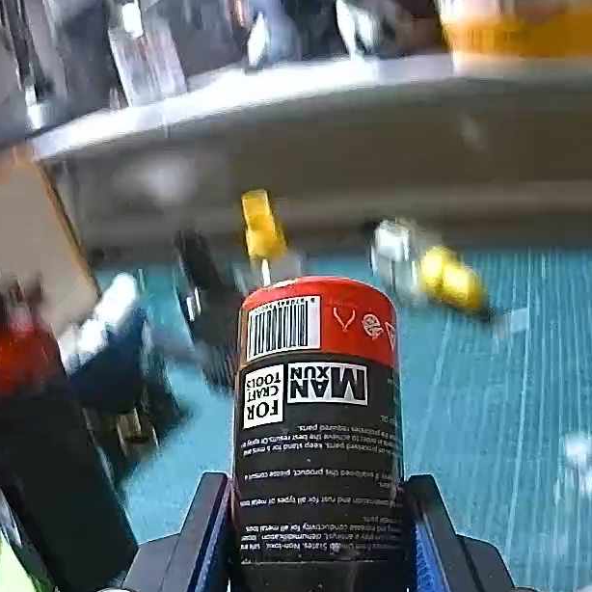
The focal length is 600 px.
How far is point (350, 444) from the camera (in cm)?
10.2
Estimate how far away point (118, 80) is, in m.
0.466
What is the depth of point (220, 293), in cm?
39.7
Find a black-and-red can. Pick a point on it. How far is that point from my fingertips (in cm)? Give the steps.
Where the fingertips would meet: pixel (318, 507), depth ≈ 12.9 cm
Black-and-red can: pixel (320, 572), depth ≈ 9.3 cm
Ahead = object depth - fingertip depth = 9.3 - 12.9 = -3.6 cm
Right of the fingertips ≈ 0.0 cm
Down from the fingertips ≈ 0.1 cm
Straight-line distance = √(ahead² + right² + down²) = √((-3.6)² + 0.0² + 0.1²) = 3.6 cm
